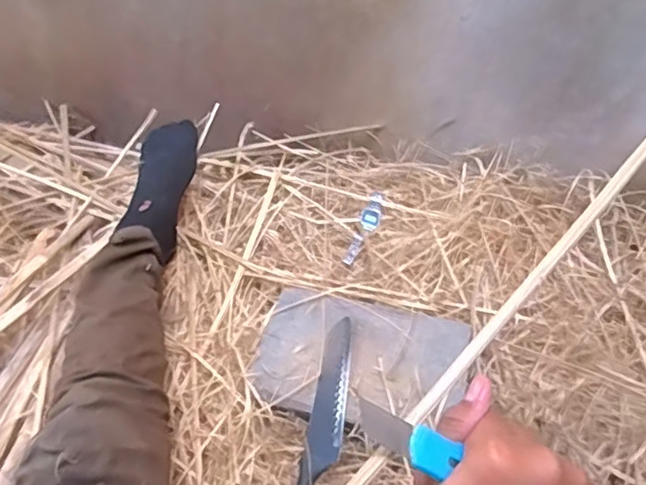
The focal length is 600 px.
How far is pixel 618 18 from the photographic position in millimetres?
844

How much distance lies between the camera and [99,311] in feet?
2.492

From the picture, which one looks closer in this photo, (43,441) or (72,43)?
(43,441)

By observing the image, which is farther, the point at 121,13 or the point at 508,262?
the point at 121,13

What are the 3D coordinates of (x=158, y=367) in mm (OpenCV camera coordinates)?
(-197, 150, 715)

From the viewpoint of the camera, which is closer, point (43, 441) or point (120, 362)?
point (43, 441)

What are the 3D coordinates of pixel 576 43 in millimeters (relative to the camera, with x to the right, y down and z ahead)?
(375, -295, 883)

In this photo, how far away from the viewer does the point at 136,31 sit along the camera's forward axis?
1.066 m

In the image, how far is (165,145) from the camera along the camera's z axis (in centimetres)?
96.9

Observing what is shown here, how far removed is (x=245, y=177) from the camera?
3.446ft

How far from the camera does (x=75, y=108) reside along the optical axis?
122.3 cm

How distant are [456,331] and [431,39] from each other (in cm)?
46.0

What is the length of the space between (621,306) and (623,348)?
0.068 metres

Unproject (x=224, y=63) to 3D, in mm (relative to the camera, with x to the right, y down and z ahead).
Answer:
(-173, -315, 1053)

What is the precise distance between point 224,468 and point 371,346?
0.773ft

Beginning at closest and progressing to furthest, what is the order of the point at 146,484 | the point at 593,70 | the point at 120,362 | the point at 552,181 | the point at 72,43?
the point at 146,484
the point at 120,362
the point at 593,70
the point at 552,181
the point at 72,43

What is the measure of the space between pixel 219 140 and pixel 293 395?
546 mm

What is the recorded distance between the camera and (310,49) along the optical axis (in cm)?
100.3

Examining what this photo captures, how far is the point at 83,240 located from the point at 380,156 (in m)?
0.537

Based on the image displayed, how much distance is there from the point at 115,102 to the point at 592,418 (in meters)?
1.014

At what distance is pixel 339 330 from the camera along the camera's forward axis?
0.806 metres

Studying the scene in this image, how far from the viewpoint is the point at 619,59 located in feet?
2.873

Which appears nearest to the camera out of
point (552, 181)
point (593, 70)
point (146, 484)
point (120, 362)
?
point (146, 484)
